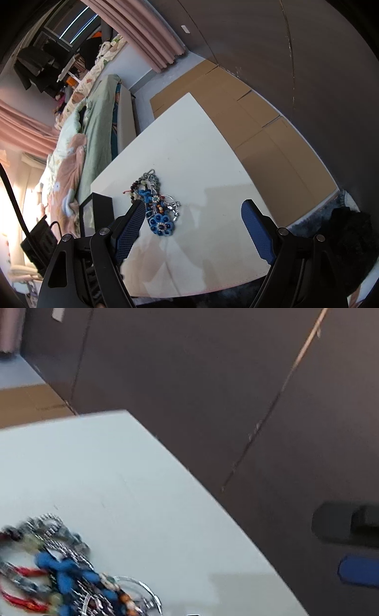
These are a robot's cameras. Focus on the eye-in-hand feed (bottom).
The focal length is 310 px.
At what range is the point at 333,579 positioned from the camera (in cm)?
54.0

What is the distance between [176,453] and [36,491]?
1.962 feet

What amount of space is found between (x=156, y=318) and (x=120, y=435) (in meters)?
0.59

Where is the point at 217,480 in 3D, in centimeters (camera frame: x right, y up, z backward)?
(6.6, -4.2, -72.5)

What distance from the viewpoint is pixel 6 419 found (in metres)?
0.96

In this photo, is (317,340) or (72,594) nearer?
(72,594)

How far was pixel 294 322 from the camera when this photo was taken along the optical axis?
1.774 feet

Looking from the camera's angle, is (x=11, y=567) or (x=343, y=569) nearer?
(x=11, y=567)

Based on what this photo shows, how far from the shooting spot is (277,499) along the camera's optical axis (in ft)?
2.04

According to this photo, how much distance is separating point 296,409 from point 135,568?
48.5 cm

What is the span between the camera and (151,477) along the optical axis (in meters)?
0.28

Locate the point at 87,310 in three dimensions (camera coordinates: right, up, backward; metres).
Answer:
(-0.320, 0.570, -0.975)

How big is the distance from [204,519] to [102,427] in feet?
0.47

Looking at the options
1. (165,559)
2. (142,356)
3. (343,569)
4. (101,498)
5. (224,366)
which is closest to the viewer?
(343,569)

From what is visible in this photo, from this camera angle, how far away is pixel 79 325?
1.03 m

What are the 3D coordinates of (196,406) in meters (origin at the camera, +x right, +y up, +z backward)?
(0.020, 0.136, -0.738)

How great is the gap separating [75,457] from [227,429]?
18.60 inches

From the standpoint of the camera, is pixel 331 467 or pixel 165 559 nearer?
pixel 165 559

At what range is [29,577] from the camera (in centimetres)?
15.7

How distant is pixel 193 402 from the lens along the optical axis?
0.74 metres

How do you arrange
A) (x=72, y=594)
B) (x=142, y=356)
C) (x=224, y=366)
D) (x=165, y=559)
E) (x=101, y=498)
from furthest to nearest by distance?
1. (x=142, y=356)
2. (x=224, y=366)
3. (x=101, y=498)
4. (x=165, y=559)
5. (x=72, y=594)

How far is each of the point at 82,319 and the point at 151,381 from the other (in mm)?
446

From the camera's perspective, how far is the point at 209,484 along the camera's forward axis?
0.74 m
